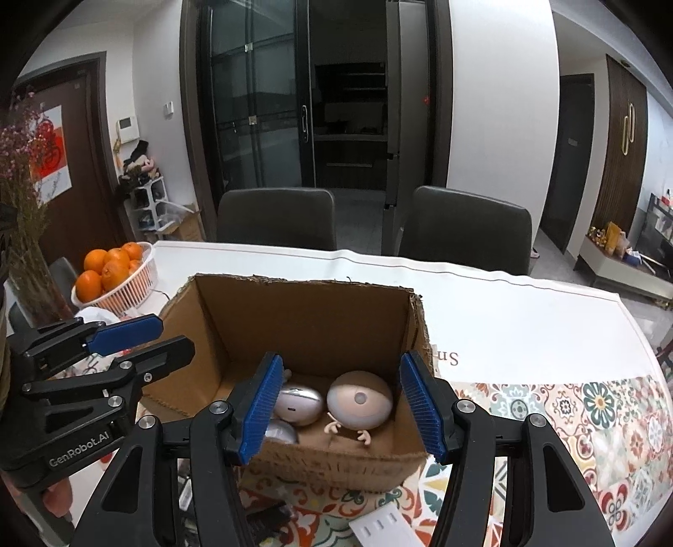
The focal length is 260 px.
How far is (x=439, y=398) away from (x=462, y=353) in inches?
11.98

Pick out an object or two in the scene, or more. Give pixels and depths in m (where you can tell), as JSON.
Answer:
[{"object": "silver oval case", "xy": [296, 406], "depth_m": 0.254}, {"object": "patterned cloth", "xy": [588, 416]}, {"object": "open cardboard box", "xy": [303, 319], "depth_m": 0.258}, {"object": "beige round-headed doll", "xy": [359, 399], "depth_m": 0.246}]

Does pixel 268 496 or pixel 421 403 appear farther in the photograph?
pixel 268 496

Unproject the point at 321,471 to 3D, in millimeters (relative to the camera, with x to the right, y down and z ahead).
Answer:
(-13, 129, 152)

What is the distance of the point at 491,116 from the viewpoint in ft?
2.832

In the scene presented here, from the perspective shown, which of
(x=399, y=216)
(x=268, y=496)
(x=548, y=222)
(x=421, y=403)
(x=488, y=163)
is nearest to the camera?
(x=421, y=403)

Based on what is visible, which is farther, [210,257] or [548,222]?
[548,222]

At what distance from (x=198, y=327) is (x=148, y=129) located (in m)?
1.975

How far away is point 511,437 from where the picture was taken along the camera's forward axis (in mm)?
61

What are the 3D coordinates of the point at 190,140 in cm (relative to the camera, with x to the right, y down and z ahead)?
(-95.6, -95.3, 125.3)

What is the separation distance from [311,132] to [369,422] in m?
1.420

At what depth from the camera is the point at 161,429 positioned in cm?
6.1

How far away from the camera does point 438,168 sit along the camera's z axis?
1.109 m

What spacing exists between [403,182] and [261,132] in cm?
89.7

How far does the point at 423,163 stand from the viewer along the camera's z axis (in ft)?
4.245

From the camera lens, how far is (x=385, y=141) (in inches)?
104.06

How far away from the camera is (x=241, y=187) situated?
153.5 centimetres

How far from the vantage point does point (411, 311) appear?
215 mm
